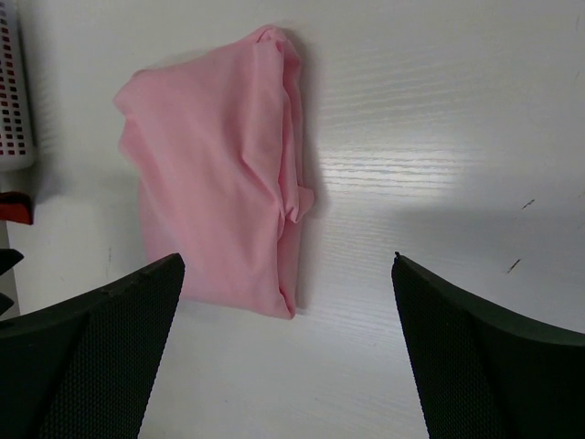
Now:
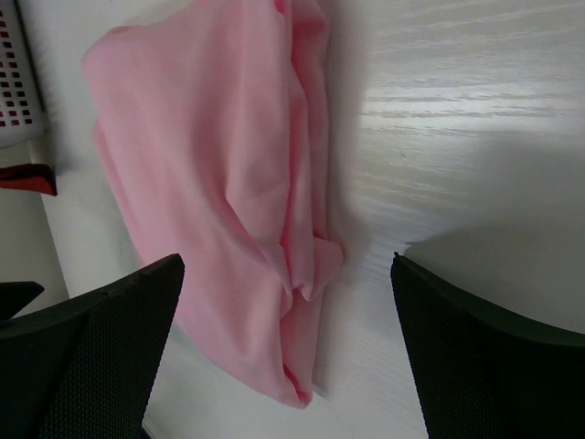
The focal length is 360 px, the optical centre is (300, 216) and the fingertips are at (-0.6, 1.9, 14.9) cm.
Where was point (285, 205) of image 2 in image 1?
[280, 160]
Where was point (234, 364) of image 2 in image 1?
[242, 280]
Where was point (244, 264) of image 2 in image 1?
[253, 200]
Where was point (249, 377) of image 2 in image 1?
[253, 291]
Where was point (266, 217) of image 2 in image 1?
[269, 166]
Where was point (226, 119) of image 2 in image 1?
[243, 111]
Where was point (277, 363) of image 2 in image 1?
[274, 272]
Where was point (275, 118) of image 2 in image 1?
[276, 106]
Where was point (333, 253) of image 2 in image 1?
[308, 194]
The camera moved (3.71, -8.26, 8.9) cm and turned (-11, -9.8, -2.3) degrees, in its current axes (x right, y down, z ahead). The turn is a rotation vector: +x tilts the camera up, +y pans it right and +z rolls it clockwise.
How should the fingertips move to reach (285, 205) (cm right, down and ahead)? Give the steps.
Match in image 1: (280, 160)
Lens distortion: small
Corrected for the turn = (280, 160) rotated by (11, 9.8, 2.3) degrees = (346, 86)
Parallax in y = 86 - 205 = -119 px
Pixels from centre = 86 - 216 = -130 px
Depth = (focal length · move down - pixels from centre · move ahead) / parallax = (360 · (-8.26) - (-130) · 8.9) / (-119) = (-2973.6 - (-1157)) / (-119) = -1816.6 / (-119) = 15.3 cm
Right of the camera = (x - centre x) · depth / focal length = (285 - 300) · 15.3 / 360 = -0.6 cm
Down from the camera = (y - centre y) · depth / focal length = (205 - 216) · 15.3 / 360 = -0.5 cm
From the fingertips = (right, down, depth) - fingertips = (-0.6, -0.5, 15.3) - (-0.6, 1.9, 14.9) = (0.0, -2.4, 0.4) cm
Would the fingertips close on that exact spot? no
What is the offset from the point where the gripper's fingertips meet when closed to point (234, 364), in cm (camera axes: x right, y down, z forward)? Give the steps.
Match in image 1: (242, 280)
Lens distortion: small
Corrected for the turn = (242, 280) rotated by (11, 9.8, 2.3) degrees = (304, 209)
Parallax in y = 209 - 364 = -155 px
Pixels from centre = 209 - 216 = -7 px
Depth = (focal length · move down - pixels from centre · move ahead) / parallax = (360 · (-8.26) - (-7) · 8.9) / (-155) = (-2973.6 - (-62.3)) / (-155) = -2911.3 / (-155) = 18.8 cm
Right of the camera = (x - centre x) · depth / focal length = (234 - 300) · 18.8 / 360 = -3.4 cm
Down from the camera = (y - centre y) · depth / focal length = (364 - 216) · 18.8 / 360 = 7.7 cm
From the fingertips = (right, down, depth) - fingertips = (-3.4, 7.7, 18.8) - (-0.6, 1.9, 14.9) = (-2.8, 5.8, 3.9) cm
Would the fingertips close on that exact spot? no
